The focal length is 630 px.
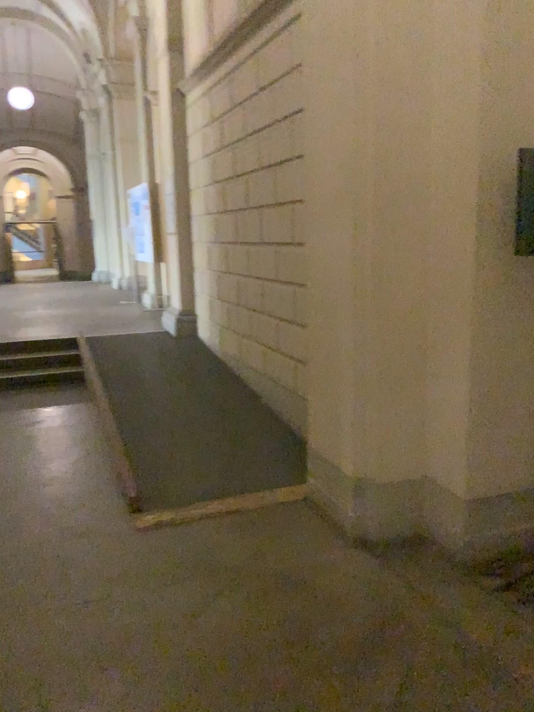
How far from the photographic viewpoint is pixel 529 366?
280cm

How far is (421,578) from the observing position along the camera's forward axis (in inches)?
109

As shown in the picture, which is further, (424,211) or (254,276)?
(254,276)

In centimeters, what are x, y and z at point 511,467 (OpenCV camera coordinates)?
(112, 51, 291)

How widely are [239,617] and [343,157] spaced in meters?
2.02

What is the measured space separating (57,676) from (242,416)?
2729 millimetres

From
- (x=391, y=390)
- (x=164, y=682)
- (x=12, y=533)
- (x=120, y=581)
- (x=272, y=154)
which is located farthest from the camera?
(x=272, y=154)

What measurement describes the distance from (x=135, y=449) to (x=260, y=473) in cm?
89

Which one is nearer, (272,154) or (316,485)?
(316,485)

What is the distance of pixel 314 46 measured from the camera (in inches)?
115

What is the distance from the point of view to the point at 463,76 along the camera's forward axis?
8.29 feet

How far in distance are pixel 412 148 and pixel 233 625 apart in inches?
84.2

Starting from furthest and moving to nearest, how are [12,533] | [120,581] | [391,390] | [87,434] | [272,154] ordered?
[87,434], [272,154], [12,533], [391,390], [120,581]

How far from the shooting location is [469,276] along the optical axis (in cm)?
268

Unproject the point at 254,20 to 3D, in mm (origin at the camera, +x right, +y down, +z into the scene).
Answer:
(-91, -2432, 4521)

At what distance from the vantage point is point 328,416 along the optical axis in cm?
325

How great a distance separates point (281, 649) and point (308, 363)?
1.46 meters

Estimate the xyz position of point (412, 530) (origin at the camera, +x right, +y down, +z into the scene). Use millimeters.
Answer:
(717, 858, 3121)

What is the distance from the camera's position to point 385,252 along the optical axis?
9.49 ft

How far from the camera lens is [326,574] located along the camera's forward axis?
282 cm

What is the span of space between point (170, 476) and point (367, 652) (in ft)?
6.12

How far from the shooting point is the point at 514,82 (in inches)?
100

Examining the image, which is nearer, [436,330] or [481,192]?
[481,192]
